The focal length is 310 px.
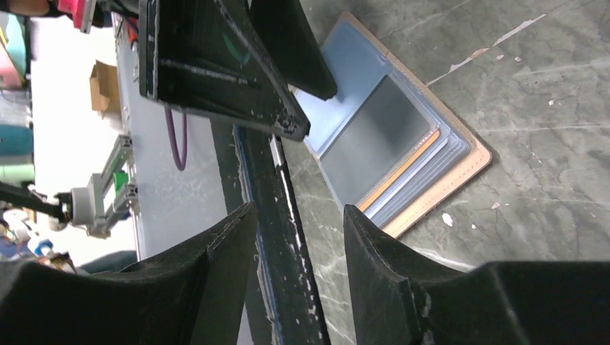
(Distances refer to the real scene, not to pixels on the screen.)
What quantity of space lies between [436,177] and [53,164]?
2.713 m

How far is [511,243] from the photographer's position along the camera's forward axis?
0.546 ft

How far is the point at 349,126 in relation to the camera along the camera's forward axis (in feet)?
0.754

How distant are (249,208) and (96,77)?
9.307ft

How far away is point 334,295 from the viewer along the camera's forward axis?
0.261 metres

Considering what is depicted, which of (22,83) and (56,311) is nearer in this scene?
(56,311)

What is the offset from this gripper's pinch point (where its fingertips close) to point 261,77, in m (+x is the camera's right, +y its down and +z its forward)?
(-0.019, -0.066, 0.009)

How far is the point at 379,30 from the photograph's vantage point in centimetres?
22.7

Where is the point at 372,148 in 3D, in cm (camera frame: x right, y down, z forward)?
(4.2, -1.5, 21.1)

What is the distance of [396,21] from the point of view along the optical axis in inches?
8.50

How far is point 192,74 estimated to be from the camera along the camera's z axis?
16.4 centimetres

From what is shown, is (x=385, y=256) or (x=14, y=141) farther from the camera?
(x=14, y=141)

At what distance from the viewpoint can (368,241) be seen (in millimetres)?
96

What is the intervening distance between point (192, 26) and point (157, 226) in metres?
0.524

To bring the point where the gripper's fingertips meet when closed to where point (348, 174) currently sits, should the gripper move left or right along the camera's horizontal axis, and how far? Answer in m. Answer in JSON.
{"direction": "right", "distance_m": 0.033}

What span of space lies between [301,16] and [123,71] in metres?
0.744

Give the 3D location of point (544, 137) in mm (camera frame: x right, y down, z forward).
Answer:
(118, -17, 155)

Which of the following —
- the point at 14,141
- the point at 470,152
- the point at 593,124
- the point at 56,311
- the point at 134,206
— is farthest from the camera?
the point at 14,141

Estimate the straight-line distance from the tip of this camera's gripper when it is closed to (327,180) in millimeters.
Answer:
97

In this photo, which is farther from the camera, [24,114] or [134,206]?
[24,114]

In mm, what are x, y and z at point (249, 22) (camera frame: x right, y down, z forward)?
(-29, -70, 147)

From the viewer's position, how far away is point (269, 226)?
0.326 m

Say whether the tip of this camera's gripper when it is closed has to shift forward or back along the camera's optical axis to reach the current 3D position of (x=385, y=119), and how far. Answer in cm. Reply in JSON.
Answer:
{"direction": "forward", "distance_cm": 5.4}

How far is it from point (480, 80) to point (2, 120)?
3008 millimetres

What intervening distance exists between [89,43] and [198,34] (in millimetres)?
3150

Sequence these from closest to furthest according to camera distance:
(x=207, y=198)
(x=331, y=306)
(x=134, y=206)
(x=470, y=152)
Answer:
(x=470, y=152)
(x=331, y=306)
(x=207, y=198)
(x=134, y=206)

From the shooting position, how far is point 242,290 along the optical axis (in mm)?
118
